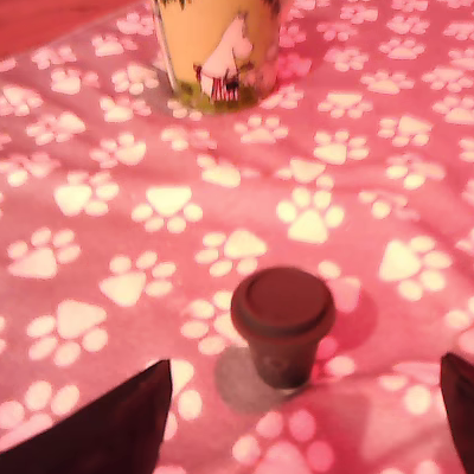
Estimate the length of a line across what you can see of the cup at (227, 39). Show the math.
Real span ≈ 7.2 cm
Edge pixels: (158, 39), (277, 39)
Span in the image = 277 - 158 = 119 px
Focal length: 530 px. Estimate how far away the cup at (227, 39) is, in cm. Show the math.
Depth = focal length * real span / span in the image = 530 * 7.2 / 119 = 32.1 cm
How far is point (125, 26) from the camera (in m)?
0.42
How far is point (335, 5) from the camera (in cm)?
45.5
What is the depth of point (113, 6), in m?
0.46
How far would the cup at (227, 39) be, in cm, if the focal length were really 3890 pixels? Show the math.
Depth = focal length * real span / span in the image = 3890 * 7.2 / 119 = 235.4 cm
